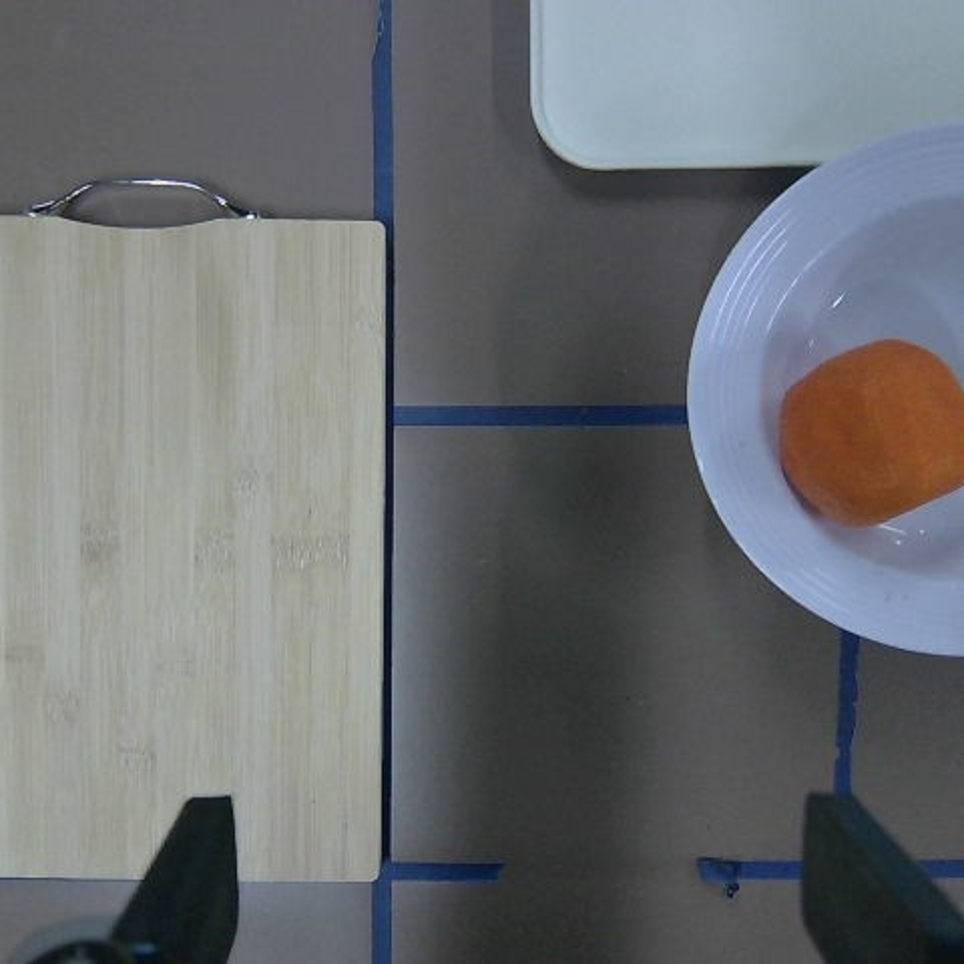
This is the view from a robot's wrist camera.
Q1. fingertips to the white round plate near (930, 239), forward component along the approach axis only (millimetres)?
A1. 289 mm

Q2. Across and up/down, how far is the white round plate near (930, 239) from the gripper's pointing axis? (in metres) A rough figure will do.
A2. Right: 0.22 m, up: 0.14 m

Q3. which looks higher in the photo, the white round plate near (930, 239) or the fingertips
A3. The white round plate near (930, 239)

